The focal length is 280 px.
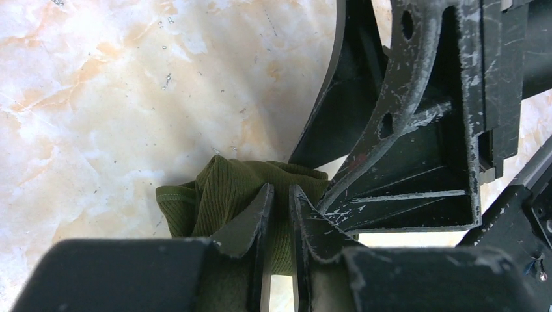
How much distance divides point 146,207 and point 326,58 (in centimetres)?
16.6

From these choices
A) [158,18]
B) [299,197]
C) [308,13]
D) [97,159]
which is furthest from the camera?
[308,13]

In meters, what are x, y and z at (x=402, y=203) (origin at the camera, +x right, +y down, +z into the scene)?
(0.058, 0.023, 0.132)

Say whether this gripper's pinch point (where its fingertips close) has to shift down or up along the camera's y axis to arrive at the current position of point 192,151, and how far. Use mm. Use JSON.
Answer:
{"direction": "up", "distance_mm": 22}

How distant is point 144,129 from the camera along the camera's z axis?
0.535 ft

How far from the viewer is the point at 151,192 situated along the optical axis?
6.31 inches

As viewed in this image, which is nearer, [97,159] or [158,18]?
[97,159]

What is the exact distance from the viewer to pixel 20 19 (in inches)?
5.75

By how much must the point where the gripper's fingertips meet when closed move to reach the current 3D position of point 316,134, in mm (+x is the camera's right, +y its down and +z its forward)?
(22, -33, 25)

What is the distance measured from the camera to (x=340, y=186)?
12.2cm

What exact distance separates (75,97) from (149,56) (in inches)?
1.82

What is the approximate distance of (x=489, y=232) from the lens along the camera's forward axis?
0.268m

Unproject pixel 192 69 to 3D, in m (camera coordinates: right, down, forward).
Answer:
(-0.056, -0.055, 0.178)

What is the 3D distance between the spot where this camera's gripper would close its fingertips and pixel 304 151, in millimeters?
42

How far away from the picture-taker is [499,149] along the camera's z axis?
11.0cm

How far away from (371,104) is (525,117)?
0.280 m

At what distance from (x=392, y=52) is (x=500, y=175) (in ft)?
0.260

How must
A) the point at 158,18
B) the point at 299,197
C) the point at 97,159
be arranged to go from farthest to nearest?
the point at 158,18, the point at 97,159, the point at 299,197

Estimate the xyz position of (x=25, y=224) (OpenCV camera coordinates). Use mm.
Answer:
(-125, 34, 136)

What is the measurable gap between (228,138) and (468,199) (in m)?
0.133

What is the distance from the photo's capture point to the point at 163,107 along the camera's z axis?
16.9 cm

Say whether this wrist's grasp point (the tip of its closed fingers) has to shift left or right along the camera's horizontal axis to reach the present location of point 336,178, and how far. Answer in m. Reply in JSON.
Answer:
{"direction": "right", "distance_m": 0.025}

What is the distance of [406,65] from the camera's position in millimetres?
82

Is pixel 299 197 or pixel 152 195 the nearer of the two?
pixel 299 197

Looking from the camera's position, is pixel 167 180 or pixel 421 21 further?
pixel 167 180

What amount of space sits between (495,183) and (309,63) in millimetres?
232

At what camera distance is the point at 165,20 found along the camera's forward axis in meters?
0.176
